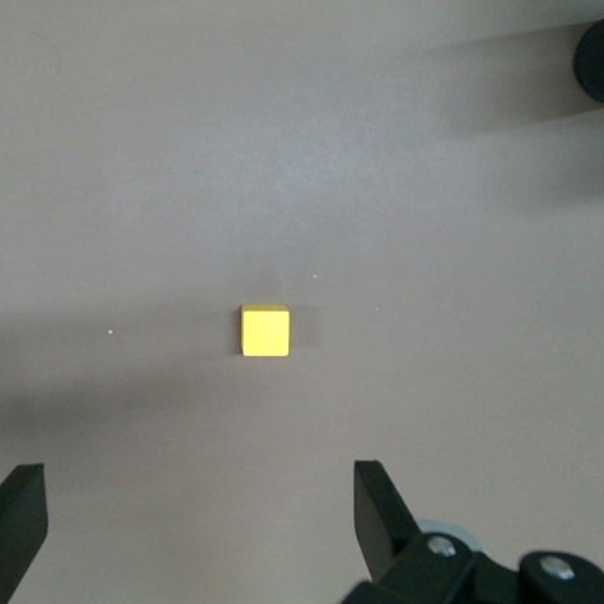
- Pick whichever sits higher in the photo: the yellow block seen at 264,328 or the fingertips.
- In the photo, the yellow block seen at 264,328 appears higher than the fingertips.
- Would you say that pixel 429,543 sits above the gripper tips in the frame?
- No.
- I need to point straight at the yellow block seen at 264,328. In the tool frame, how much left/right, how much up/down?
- In gripper coordinates, pointing the fingers straight at the yellow block seen at 264,328 calls for a shift of 4.7 cm to the right and 3.9 cm down.
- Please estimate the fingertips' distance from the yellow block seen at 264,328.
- Measured at the fingertips, my distance to the yellow block seen at 264,328 is 41.0 cm.
